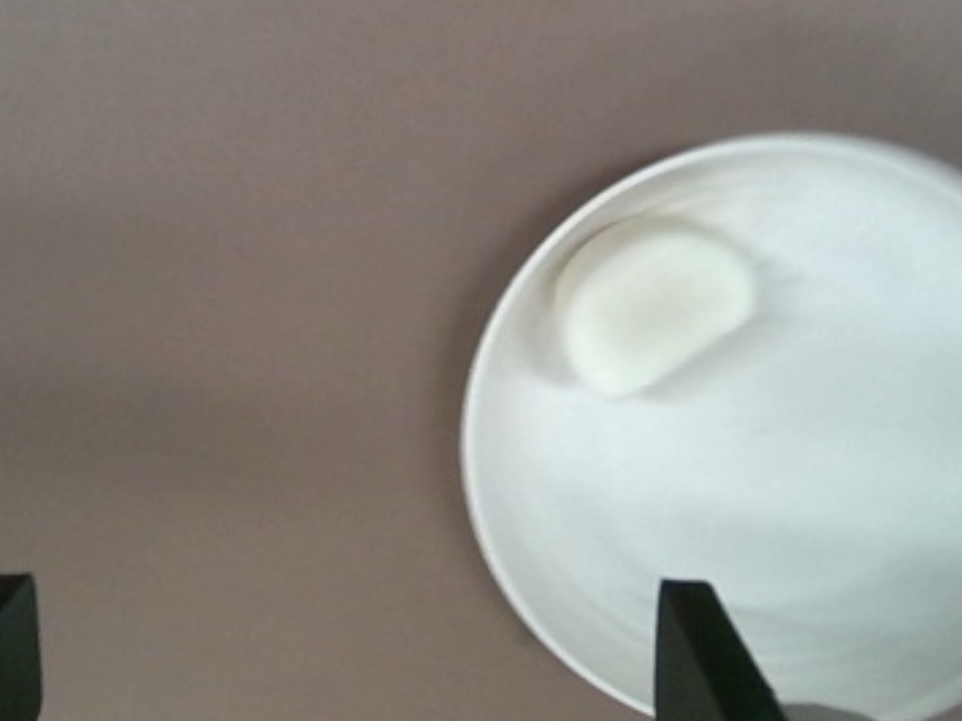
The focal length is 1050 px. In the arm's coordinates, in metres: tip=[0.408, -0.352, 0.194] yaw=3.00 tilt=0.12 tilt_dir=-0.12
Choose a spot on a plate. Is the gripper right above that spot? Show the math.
Plate: at (882, 464)
Going straight down, the gripper lands at: (455, 367)
Error right in the image ≈ 0.145 m
Error up in the image ≈ -0.033 m
Image right, in the arm's axes = (cos(yaw), sin(yaw)) = (cos(3.00), sin(3.00)) = (-0.990, 0.141)
Image up, in the arm's axes = (-sin(yaw), cos(yaw)) = (-0.141, -0.990)
Move = error right × image right + error up × image up = 0.145 × (-0.990, 0.141) + (-0.033) × (-0.141, -0.990) = (-0.139, 0.053) m
New position = tip + move = (0.408, -0.352) + (-0.139, 0.053) = (0.269, -0.299) m
Distance to move = √((-0.139)² + 0.053²) = 0.149 m
Lined up (within 0.02 m)? 0.149 ≥ 0.02, so no
